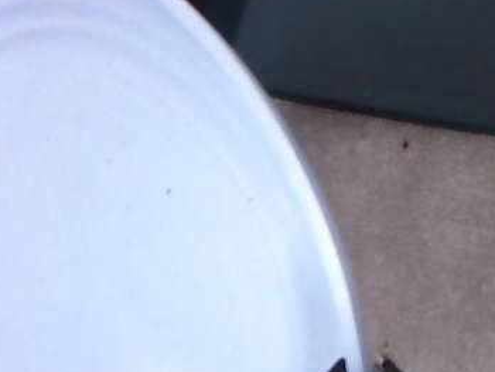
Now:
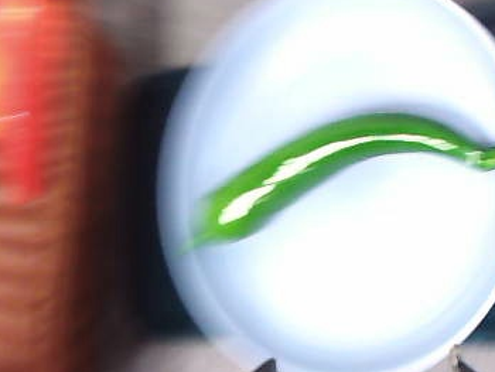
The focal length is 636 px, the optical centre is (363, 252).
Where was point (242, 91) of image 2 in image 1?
out of view
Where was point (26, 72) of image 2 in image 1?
out of view
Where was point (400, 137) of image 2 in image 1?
out of view
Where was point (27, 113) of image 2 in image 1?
out of view
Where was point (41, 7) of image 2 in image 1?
out of view
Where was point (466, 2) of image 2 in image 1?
out of view
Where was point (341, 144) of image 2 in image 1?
out of view
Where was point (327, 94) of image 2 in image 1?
out of view
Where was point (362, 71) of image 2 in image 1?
out of view
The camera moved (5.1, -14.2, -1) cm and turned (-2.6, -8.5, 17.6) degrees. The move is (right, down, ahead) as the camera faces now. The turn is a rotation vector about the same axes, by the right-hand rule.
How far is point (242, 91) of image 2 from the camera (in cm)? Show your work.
Same point in image 1: out of view, so can't triangulate
Depth ≈ 34.2 cm
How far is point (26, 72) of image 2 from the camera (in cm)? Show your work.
Same point in image 1: out of view, so can't triangulate
Depth ≈ 35.0 cm
